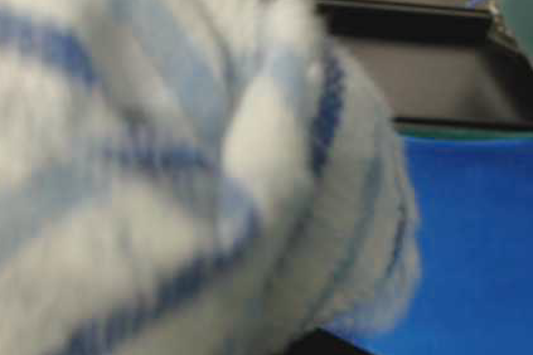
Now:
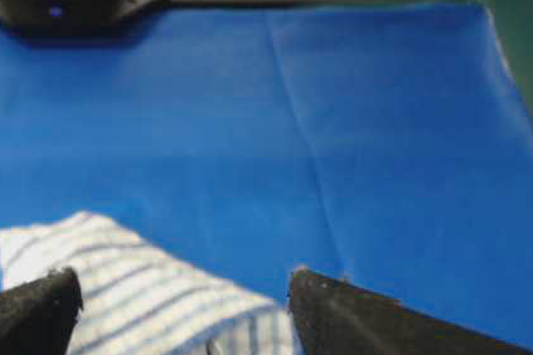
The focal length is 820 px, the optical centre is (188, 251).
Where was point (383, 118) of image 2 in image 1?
[469, 310]
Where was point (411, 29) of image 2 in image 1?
[499, 173]
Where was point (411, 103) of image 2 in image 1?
[504, 287]
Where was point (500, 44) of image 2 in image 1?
out of view
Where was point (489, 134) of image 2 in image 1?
out of view
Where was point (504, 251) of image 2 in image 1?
out of view
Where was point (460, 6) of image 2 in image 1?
out of view
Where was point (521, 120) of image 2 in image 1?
out of view
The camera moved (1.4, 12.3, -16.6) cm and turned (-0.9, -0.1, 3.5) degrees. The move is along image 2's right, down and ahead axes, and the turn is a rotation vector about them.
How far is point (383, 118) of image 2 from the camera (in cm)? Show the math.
In image 1: (469, 310)
Lens distortion: small
Without the rotation = (469, 310) rotated by (0.9, 0.1, -3.5) degrees = (473, 280)
Shift in y = 280 - 118 = 162 px
Pixels from centre = 280 - 251 = 29 px
Depth = (focal length × move down - pixels from centre × move ahead) / shift = (820 × 12.3 - 29 × (-16.6)) / 162 = (10086 - (-481.4)) / 162 = 10567.4 / 162 = 65.2 cm
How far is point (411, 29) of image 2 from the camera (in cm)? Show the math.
In image 1: (499, 173)
Lens distortion: small
Without the rotation = (499, 173) rotated by (0.9, 0.1, -3.5) degrees = (495, 141)
Shift in y = 141 - 29 = 112 px
Pixels from centre = 141 - 251 = -110 px
Depth = (focal length × move down - pixels from centre × move ahead) / shift = (820 × 12.3 - (-110) × (-16.6)) / 112 = (10086 - 1826) / 112 = 8260 / 112 = 73.8 cm
